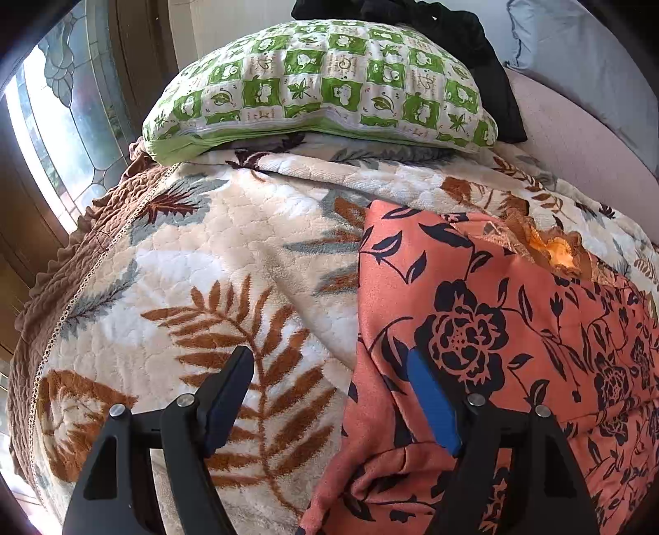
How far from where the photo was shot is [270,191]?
0.812 feet

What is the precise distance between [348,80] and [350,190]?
0.441 ft

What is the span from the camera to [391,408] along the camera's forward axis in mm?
111

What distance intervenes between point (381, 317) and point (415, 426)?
2.57 inches

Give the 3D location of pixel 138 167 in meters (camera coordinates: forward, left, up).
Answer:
(0.315, 0.334, 0.204)

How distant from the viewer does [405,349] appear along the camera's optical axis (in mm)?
134

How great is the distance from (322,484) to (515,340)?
14.7 centimetres

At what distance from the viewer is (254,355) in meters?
0.15

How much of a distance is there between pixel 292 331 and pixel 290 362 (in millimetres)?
19

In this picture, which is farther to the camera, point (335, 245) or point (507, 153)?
point (507, 153)

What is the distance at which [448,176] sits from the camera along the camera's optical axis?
0.27 meters

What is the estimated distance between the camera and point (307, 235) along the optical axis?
0.21 m

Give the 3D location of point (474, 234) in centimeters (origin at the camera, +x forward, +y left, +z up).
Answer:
(20.2, -13.4, 4.5)

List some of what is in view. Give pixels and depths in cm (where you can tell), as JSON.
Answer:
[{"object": "leaf-patterned blanket", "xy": [231, 246], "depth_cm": 20.6}, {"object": "window", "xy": [61, 136]}, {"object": "green-and-white pillow", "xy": [321, 86], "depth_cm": 21.9}]

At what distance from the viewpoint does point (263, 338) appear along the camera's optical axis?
157 millimetres

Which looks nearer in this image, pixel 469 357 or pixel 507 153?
pixel 469 357

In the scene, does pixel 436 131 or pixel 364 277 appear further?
pixel 436 131

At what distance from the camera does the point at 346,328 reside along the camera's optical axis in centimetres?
16.4
